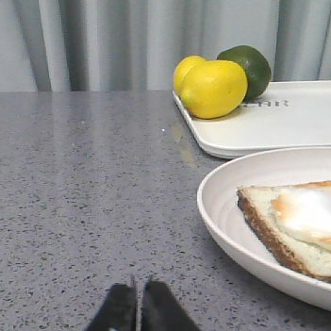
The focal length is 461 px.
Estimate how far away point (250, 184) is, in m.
0.340
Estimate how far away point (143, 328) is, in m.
0.106
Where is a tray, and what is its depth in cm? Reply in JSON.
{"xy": [324, 113], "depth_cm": 55.1}
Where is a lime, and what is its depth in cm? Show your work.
Pixel: (248, 67)
Endpoints: (234, 47), (263, 91)
Apparent size = sqrt((263 - 234)**2 + (91 - 47)**2) = 53 px
Actual size ~ 6.6 cm
Depth = focal length * actual size / apparent size = 461 * 6.6 / 53 = 57.4 cm
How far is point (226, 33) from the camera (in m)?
0.673
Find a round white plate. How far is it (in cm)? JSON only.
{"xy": [250, 255], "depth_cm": 22.0}
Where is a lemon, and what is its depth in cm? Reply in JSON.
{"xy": [213, 89], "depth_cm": 49.8}
